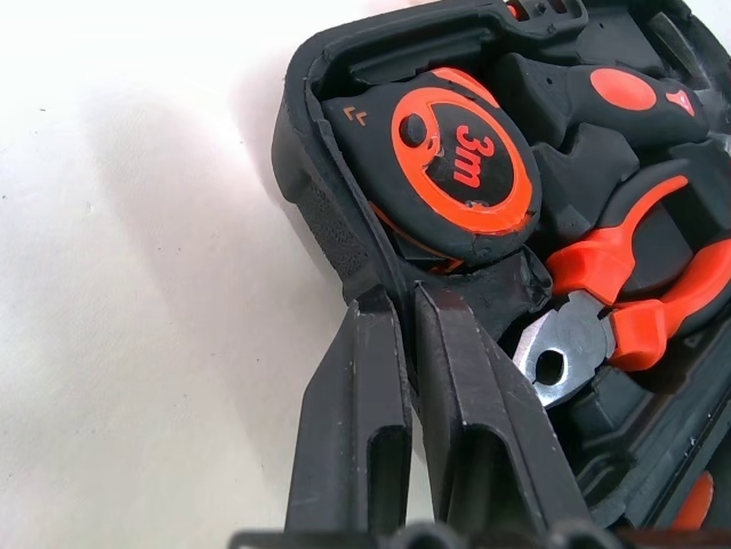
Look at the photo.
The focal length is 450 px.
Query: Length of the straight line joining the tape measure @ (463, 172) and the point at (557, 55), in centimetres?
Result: Around 8.5 cm.
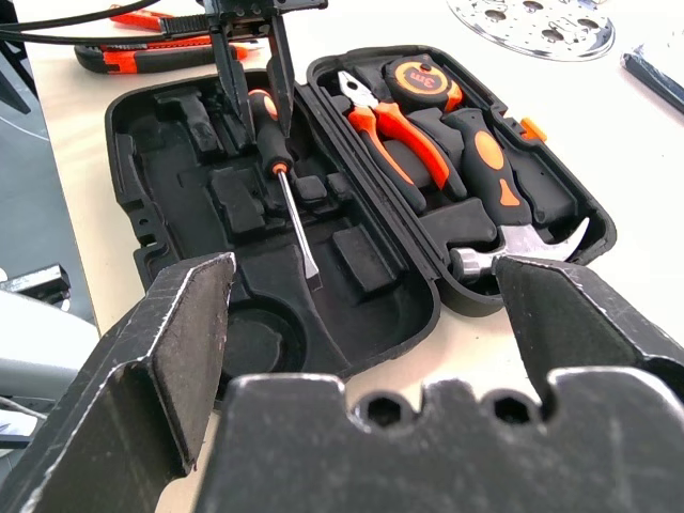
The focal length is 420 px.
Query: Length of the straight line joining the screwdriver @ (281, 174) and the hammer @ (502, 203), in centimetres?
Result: Around 14.6 cm.
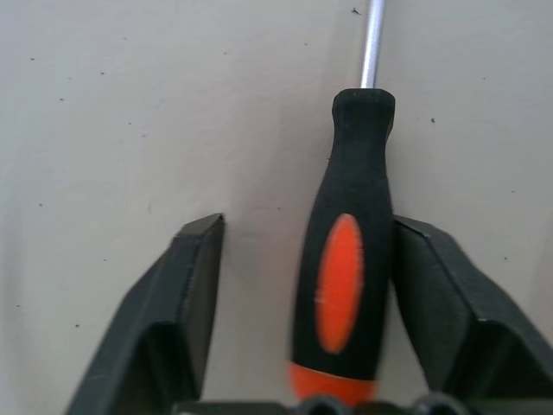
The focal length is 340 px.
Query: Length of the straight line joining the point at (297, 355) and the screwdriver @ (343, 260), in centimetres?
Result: Around 2.7 cm.
